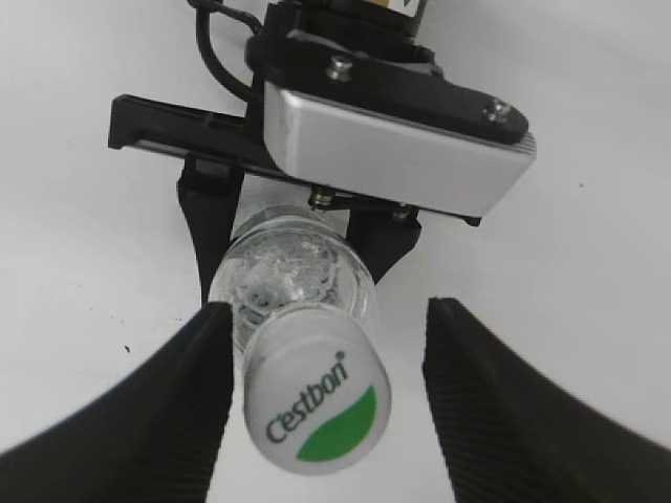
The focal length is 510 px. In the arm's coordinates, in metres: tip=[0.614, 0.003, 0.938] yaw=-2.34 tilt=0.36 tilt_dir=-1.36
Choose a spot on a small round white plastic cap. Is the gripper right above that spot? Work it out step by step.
Small round white plastic cap: at (318, 392)
Going straight down, the gripper lands at: (333, 340)
Gap right in the image ≈ -0.006 m
Gap up in the image ≈ -0.008 m
Image right, in the arm's axes = (cos(yaw), sin(yaw)) = (cos(-2.34), sin(-2.34)) = (-0.696, -0.718)
Image up, in the arm's axes = (-sin(yaw), cos(yaw)) = (0.718, -0.696)
Move = gap right · image right + gap up · image up = -0.006 · (-0.696, -0.718) + (-0.008) · (0.718, -0.696) = (-0.002, 0.010) m
New position = tip + move = (0.614, 0.003) + (-0.002, 0.010) = (0.612, 0.013) m
Length of the move = √((-0.002)² + 0.010²) = 0.010 m
Lined up (within 0.02 m)? 0.010 < 0.02, so yes
